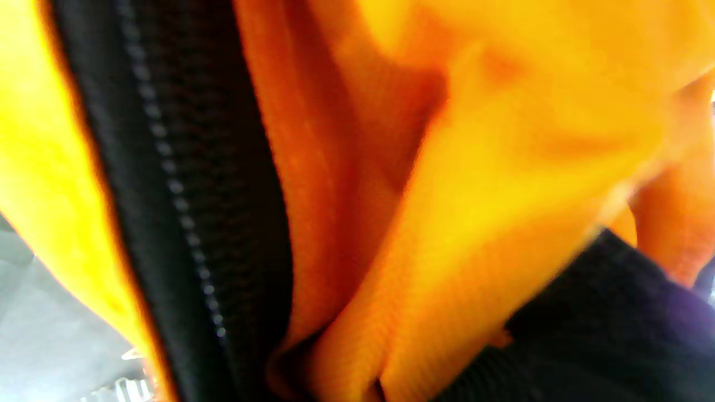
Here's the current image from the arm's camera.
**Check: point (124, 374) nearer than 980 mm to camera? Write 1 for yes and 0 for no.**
1

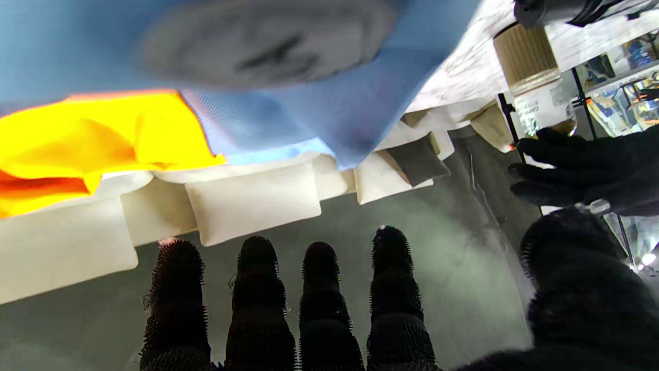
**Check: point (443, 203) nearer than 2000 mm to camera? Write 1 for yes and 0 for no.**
1

